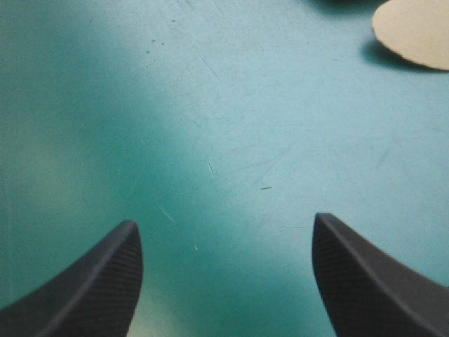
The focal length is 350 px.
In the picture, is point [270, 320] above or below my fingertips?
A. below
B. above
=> A
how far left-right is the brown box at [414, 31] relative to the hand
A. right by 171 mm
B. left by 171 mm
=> A
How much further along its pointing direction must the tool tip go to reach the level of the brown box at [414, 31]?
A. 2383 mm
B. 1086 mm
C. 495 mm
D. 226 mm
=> D
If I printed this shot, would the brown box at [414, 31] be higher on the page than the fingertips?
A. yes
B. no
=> A
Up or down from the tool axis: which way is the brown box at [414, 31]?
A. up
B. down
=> A
